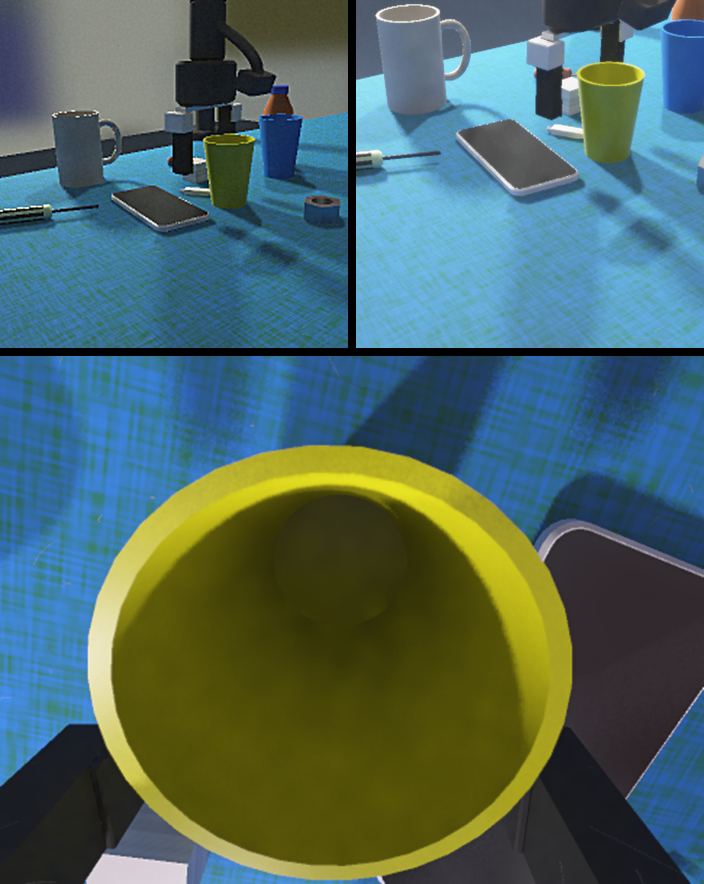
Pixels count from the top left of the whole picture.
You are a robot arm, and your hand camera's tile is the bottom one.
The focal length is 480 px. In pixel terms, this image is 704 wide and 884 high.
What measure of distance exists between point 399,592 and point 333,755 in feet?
0.206

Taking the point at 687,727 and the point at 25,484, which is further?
the point at 687,727

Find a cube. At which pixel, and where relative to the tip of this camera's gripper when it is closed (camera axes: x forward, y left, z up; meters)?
[151,855], offset (0.030, 0.054, -0.038)

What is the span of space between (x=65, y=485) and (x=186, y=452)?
0.037 metres

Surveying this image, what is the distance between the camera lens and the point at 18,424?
13.3 cm

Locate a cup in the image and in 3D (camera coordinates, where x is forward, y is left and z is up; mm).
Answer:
(329,663), at (130, 6, -12)

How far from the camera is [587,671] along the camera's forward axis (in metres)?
0.151

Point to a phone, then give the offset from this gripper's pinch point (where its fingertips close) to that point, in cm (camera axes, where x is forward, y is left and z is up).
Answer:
(615,673), offset (3.3, -9.1, 1.8)

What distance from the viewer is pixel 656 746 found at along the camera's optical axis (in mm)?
161

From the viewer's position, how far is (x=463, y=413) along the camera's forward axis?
0.133 metres

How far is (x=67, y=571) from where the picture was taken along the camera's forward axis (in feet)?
0.483

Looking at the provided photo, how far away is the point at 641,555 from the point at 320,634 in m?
0.096

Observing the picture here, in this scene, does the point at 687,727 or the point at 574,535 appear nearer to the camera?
the point at 574,535

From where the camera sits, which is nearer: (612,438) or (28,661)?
(612,438)

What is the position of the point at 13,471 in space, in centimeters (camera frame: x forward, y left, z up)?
(13.7, 9.7, 4.3)

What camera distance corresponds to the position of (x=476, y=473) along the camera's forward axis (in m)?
0.138

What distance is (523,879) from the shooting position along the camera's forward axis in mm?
180

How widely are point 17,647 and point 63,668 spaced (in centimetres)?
1.6

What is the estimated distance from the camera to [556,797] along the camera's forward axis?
89mm

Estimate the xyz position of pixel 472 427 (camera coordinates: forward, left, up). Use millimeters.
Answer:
(134, -34, 54)
